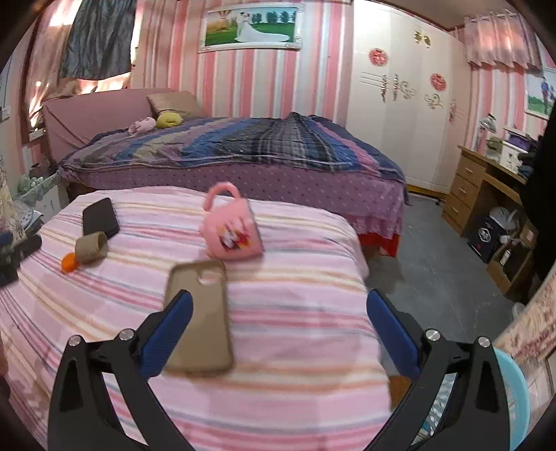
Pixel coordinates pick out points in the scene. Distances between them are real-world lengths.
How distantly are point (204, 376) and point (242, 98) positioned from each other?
2.851 meters

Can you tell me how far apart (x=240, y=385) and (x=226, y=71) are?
2.990 m

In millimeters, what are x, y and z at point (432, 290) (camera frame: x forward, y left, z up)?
(878, -809, -331)

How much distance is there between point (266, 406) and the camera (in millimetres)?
131

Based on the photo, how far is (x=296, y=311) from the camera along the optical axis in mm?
214

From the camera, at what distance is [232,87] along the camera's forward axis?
7.436 feet

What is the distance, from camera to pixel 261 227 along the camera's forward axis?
0.346m

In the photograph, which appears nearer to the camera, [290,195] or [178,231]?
[178,231]

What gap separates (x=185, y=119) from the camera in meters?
1.987

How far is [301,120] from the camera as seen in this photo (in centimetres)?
208.1

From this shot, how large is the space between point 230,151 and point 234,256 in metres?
0.673

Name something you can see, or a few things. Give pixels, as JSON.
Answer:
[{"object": "blue basket", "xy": [514, 392]}]

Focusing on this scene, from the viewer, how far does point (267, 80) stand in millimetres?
2199

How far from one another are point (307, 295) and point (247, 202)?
5.25 inches

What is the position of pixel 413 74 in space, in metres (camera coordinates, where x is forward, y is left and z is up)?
(1.449, -1.392, 1.595)

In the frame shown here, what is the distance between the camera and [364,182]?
2.529ft

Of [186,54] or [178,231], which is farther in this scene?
[186,54]
